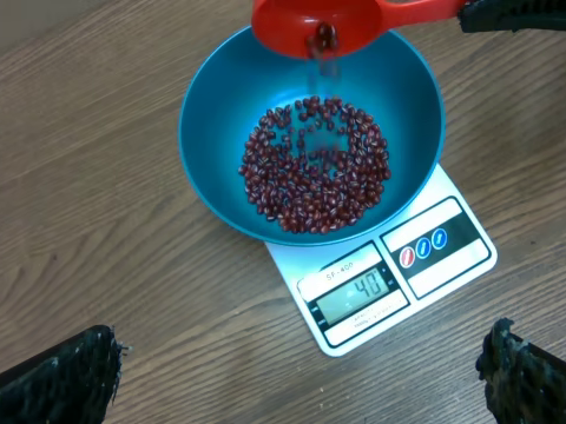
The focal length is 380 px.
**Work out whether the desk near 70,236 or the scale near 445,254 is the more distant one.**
desk

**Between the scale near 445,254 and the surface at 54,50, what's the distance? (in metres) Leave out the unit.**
0.450

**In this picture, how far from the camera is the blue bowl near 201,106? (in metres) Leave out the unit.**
0.265

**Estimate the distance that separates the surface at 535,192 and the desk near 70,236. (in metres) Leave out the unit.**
0.405

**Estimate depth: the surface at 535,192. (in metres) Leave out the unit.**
0.303

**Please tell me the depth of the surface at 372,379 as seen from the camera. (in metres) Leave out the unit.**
0.280

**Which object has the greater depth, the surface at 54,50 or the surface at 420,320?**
surface at 54,50

